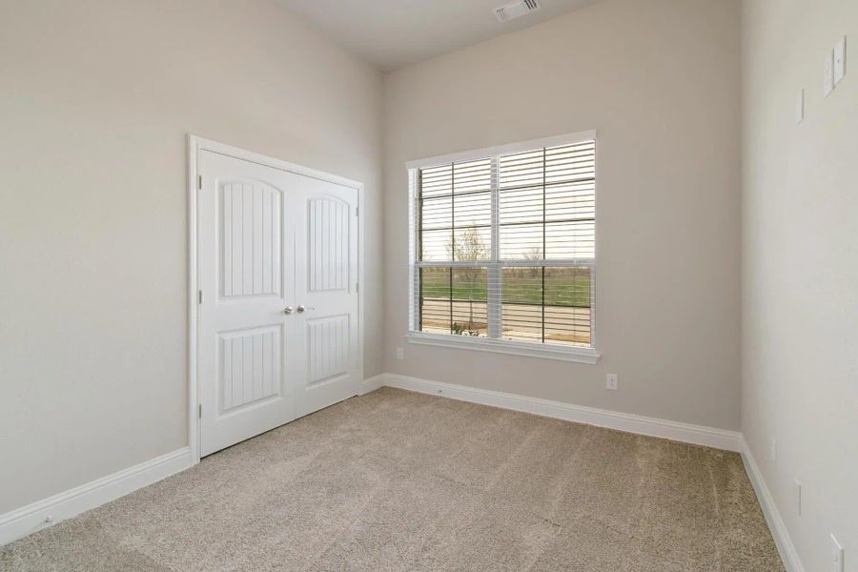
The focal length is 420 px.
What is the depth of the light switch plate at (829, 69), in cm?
133.8
